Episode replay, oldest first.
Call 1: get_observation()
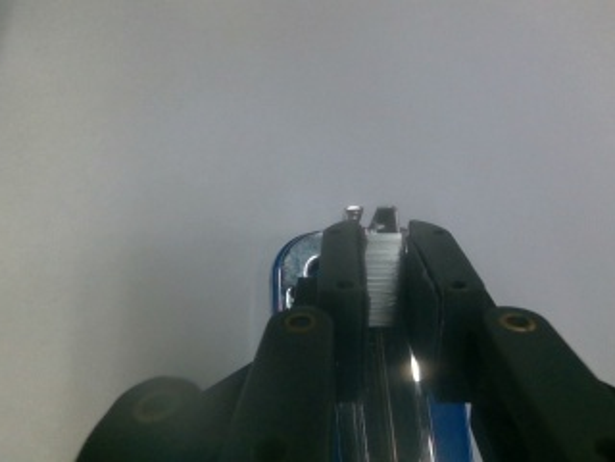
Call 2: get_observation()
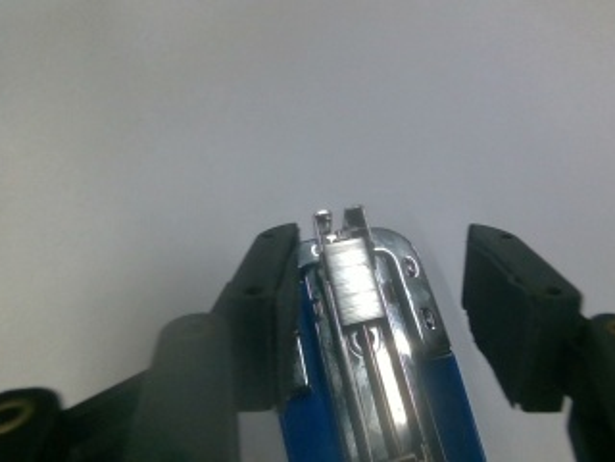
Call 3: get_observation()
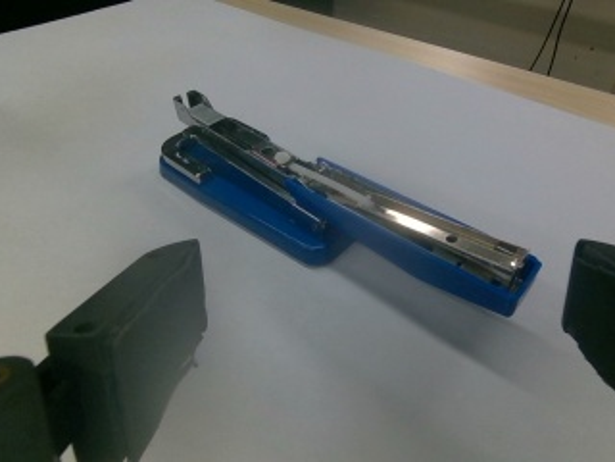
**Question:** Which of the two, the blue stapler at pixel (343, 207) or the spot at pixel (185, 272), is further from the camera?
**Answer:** the blue stapler at pixel (343, 207)

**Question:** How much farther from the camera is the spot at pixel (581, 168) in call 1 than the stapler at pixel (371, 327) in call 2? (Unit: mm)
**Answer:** 50 millimeters

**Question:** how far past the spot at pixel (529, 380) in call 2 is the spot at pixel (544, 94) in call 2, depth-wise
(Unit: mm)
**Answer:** 119 millimeters

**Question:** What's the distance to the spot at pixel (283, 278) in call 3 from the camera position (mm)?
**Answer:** 196 millimeters

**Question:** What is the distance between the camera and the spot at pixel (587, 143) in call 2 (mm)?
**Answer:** 173 millimeters

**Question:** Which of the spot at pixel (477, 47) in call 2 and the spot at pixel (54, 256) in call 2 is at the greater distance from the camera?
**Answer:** the spot at pixel (477, 47) in call 2

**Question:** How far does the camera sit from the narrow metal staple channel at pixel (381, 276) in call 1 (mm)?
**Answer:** 95 millimeters

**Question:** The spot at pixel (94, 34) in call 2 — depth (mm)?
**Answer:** 219 millimeters

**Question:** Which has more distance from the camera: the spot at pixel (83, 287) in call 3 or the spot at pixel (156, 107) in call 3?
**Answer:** the spot at pixel (156, 107) in call 3

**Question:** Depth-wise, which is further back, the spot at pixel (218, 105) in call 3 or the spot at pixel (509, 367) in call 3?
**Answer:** the spot at pixel (218, 105) in call 3

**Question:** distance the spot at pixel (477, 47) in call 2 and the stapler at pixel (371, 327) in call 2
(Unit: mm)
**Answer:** 163 millimeters

